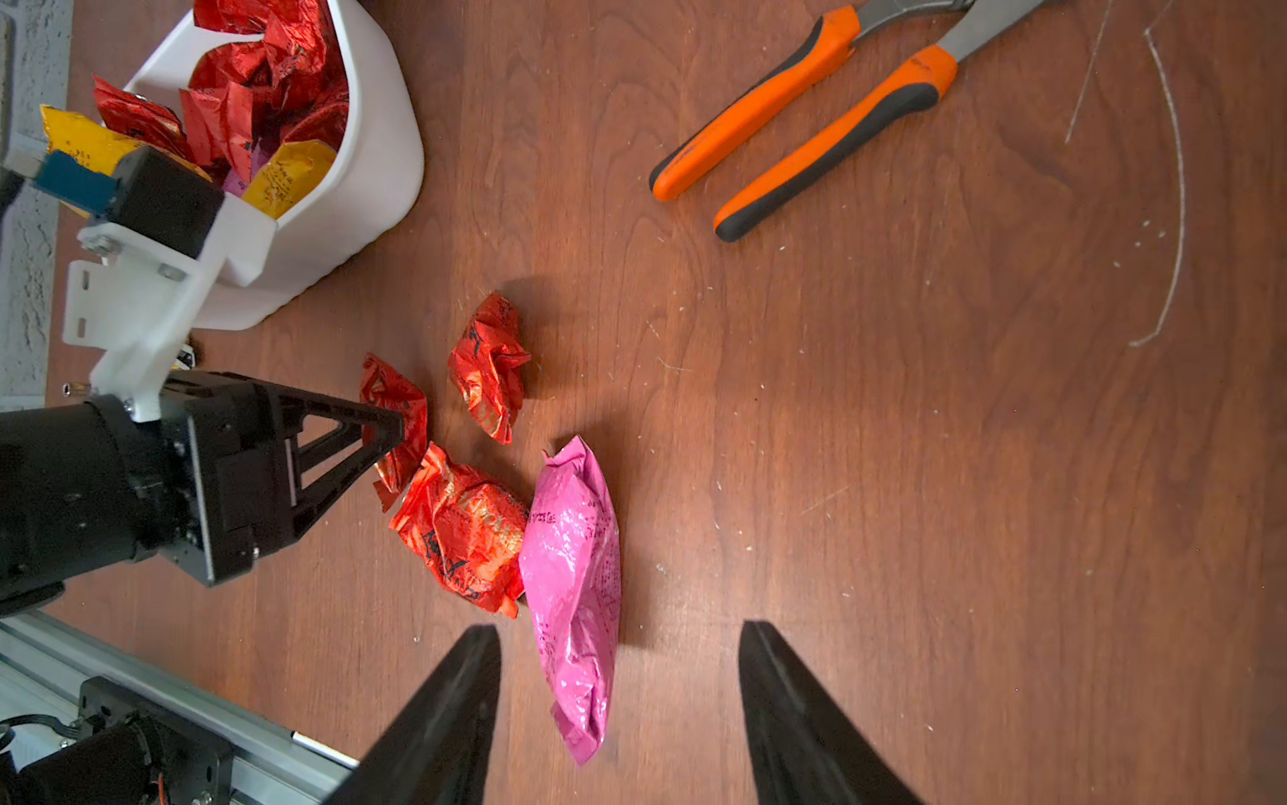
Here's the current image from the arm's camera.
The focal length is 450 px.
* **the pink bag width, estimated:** 5 centimeters.
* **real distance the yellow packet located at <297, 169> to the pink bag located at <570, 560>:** 25 centimeters.
